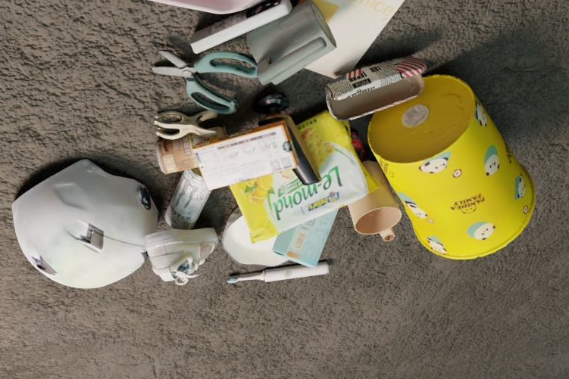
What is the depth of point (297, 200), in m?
1.14
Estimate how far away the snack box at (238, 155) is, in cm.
108.8
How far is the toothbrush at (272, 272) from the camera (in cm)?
149.2
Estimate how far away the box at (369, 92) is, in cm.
108.7
